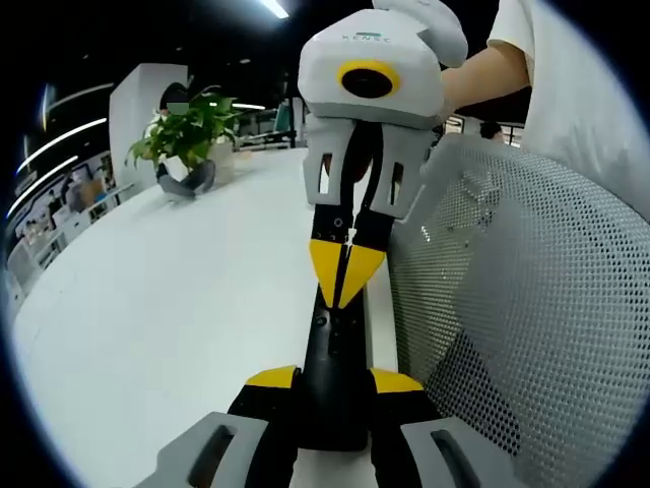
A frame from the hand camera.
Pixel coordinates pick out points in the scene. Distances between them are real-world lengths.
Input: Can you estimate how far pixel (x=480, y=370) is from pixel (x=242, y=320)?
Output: 0.177 metres
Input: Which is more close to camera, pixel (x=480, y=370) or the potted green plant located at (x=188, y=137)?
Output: pixel (x=480, y=370)
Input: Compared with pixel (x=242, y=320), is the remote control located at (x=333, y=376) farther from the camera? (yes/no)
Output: no
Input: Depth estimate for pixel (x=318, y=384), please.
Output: 0.098 metres
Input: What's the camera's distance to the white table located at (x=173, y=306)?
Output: 0.162 metres
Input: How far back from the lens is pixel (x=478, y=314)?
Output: 0.119 metres
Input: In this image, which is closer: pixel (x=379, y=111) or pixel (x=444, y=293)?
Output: pixel (x=379, y=111)
